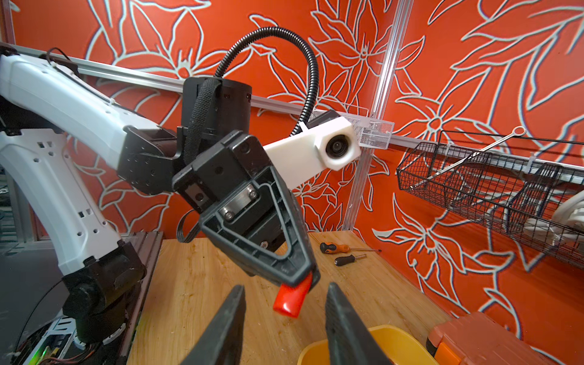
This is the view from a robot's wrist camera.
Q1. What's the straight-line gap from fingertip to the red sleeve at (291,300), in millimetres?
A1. I estimate 7 mm.

